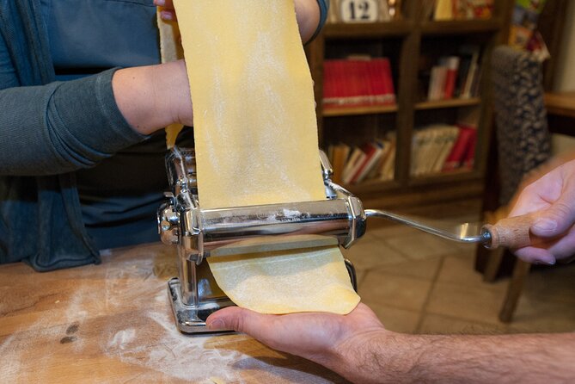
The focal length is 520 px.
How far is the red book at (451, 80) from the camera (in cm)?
284.0
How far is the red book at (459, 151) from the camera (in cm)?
297.7
